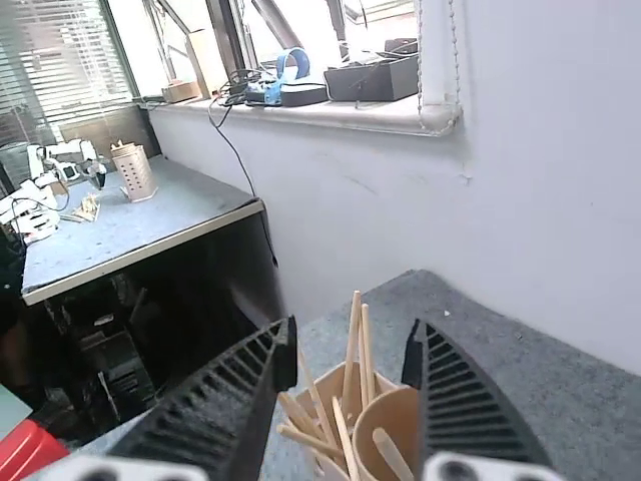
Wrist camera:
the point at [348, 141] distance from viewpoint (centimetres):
74.1
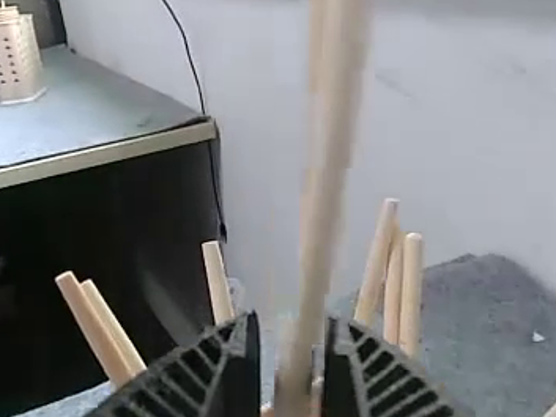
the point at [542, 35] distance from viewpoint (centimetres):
46.2
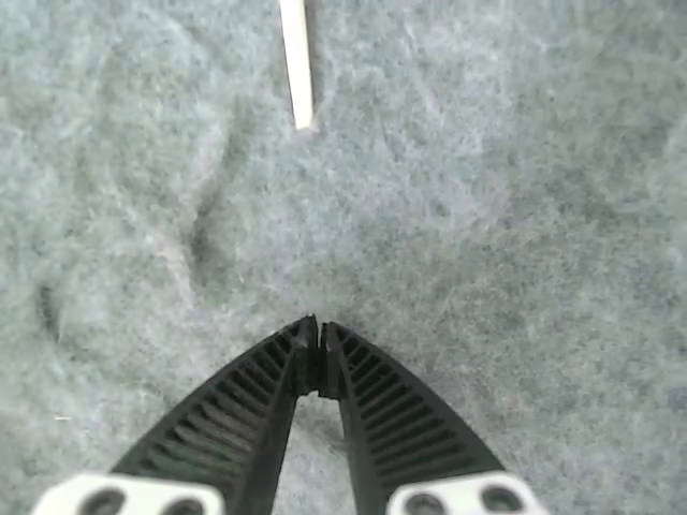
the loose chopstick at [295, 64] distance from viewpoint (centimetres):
12.0
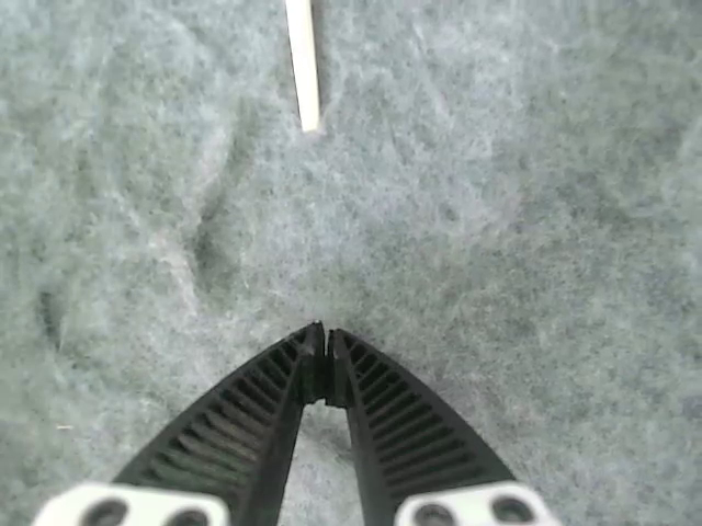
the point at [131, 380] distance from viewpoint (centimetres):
13.2
